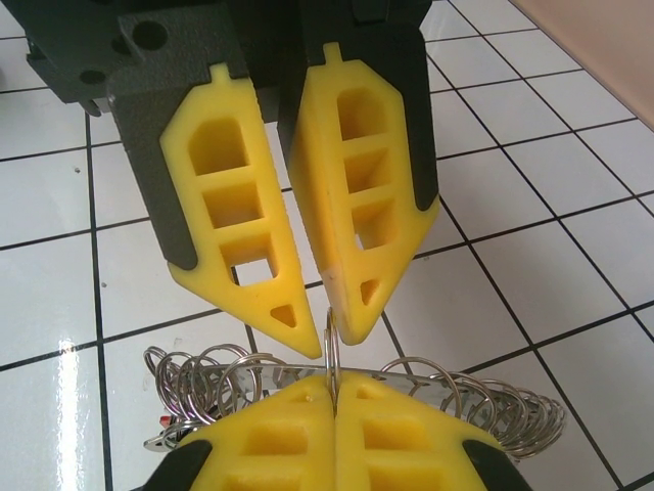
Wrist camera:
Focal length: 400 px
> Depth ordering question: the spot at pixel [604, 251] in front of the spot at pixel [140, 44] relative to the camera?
Nope.
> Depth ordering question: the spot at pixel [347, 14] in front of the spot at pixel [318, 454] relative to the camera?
Nope.
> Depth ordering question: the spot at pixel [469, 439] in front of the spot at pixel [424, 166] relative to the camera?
Yep.
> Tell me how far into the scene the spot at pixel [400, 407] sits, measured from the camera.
0.073 m, roughly.
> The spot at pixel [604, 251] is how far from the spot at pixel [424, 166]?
Roughly 0.355 m.
